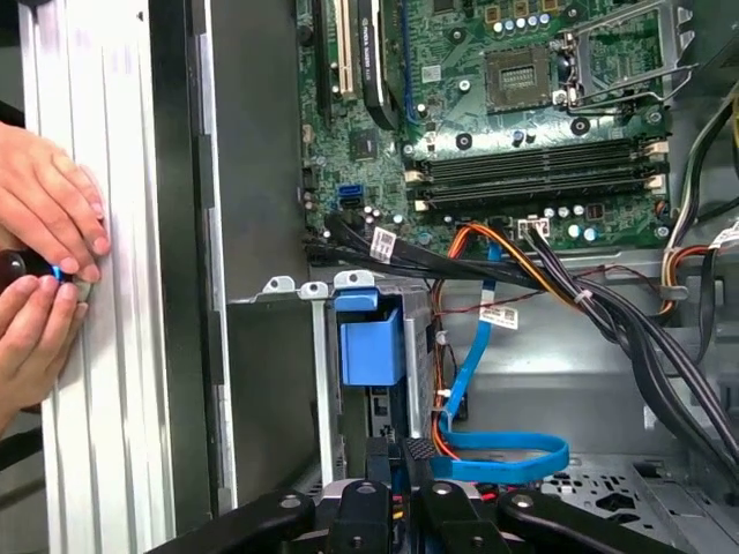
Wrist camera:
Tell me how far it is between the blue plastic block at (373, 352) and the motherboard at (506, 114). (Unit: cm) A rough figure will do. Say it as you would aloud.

twenty-one centimetres

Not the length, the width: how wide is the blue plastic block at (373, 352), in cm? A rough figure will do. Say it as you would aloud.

three centimetres

